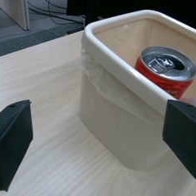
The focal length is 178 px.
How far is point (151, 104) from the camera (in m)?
0.155
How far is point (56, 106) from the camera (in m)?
0.312
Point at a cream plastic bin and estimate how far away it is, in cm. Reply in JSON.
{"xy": [112, 106], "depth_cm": 20.9}
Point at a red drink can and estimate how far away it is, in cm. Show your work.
Location: (166, 70)
Edge pixels: (144, 50), (190, 84)
Span in the image = sqrt((190 - 144)^2 + (84 - 50)^2) = 57 px
True span: about 5.4 cm
Distance from the camera = focal length * true span / span in the image = 178 * 5.4 / 57 = 16.9 cm
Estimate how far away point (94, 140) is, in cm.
27.8
